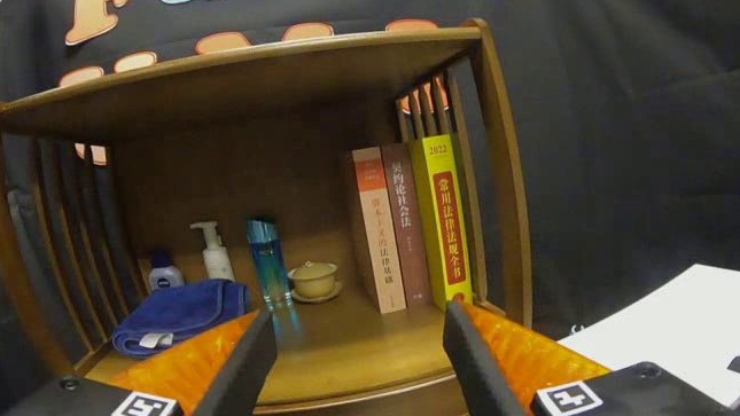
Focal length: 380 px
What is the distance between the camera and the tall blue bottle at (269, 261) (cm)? 62.1cm
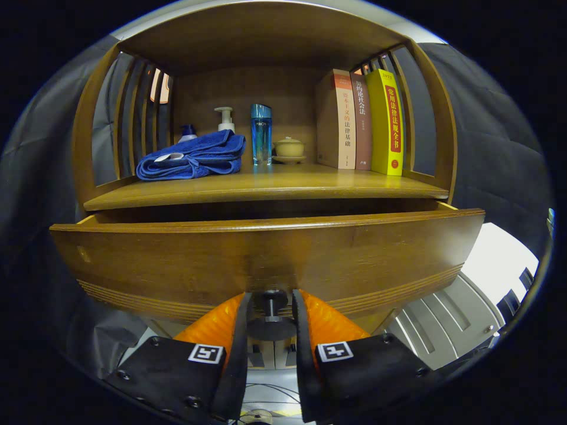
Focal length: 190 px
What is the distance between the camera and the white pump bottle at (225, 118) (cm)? 44.2cm
